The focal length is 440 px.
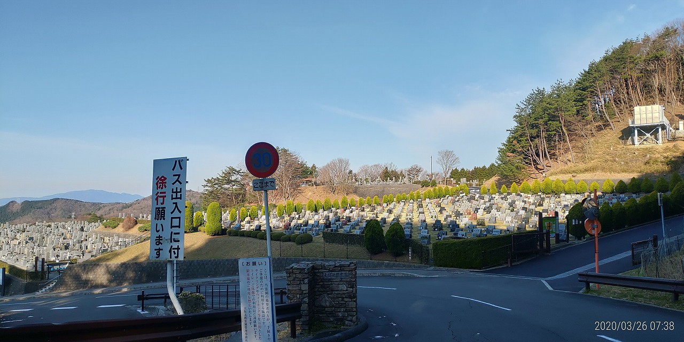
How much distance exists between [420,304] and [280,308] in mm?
5797

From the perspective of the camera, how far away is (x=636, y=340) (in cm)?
745

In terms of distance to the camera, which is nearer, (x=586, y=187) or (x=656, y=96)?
(x=586, y=187)

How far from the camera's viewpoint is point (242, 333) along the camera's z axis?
254 inches

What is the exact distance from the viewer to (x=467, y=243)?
22.2 meters

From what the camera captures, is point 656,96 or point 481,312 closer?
point 481,312

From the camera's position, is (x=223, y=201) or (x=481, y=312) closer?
(x=481, y=312)

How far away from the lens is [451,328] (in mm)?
8812

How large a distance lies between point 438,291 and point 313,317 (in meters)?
7.44

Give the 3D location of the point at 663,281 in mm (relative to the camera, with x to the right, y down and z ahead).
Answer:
(7460, 2573, 10211)

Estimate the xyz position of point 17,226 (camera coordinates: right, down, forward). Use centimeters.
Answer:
(-5289, 901, 7169)

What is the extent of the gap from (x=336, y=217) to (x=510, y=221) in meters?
16.1

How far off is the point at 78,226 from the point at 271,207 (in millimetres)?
27379

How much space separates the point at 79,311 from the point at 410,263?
52.2 ft

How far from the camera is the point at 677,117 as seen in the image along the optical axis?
6738 centimetres

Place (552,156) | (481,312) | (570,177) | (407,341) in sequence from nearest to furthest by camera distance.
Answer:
(407,341), (481,312), (570,177), (552,156)

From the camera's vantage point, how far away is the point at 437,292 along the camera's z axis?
1466 cm

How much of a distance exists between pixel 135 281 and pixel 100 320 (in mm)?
29840

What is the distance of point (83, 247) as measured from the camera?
153 ft

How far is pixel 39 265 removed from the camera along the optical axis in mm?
35969

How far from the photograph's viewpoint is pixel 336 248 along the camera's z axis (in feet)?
95.2

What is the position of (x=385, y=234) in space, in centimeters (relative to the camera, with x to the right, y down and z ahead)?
(257, 377, 2600)

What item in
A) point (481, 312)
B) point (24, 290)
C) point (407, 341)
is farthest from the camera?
point (24, 290)
